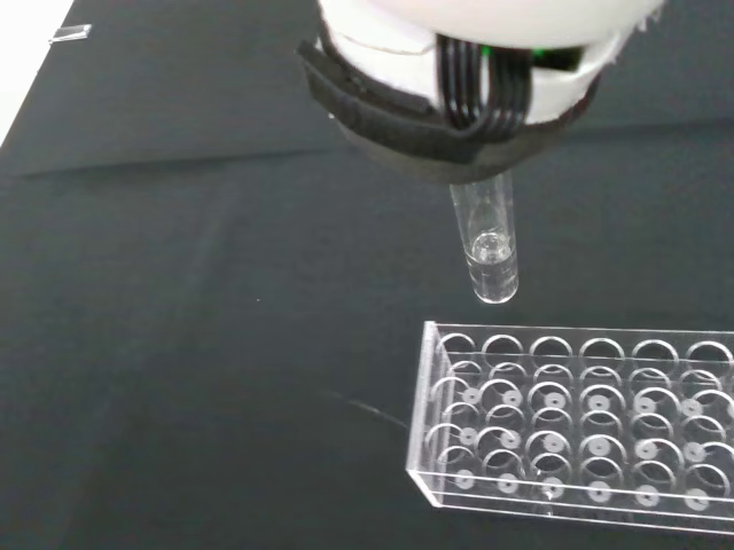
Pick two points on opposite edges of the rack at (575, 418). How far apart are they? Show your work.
Physical size ≈ 11.2 cm
Edge pixels: (569, 520), (575, 329)
Size in pixels = √((575 - 569)² + (520 - 329)²) = 191 px
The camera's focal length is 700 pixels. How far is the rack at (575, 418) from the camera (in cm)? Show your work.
Distance from the camera = focal length · physical size / size in pixels = 700 · 11.2 / 191 = 41.0 cm
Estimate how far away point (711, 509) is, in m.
0.365
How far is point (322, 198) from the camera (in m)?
0.539
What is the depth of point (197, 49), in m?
0.670
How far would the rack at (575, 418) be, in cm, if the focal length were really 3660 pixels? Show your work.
Distance from the camera = focal length · physical size / size in pixels = 3660 · 11.2 / 191 = 214.6 cm
